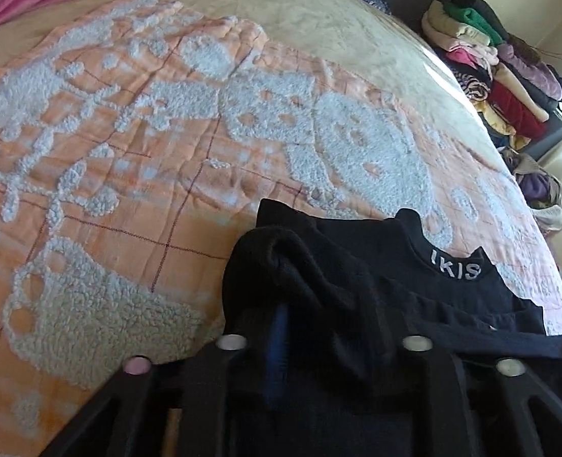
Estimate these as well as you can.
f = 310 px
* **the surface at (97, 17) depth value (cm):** 26
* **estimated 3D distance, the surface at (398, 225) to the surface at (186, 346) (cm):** 19
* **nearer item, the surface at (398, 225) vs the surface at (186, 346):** surface at (186, 346)
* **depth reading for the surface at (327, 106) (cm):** 36
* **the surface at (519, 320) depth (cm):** 29
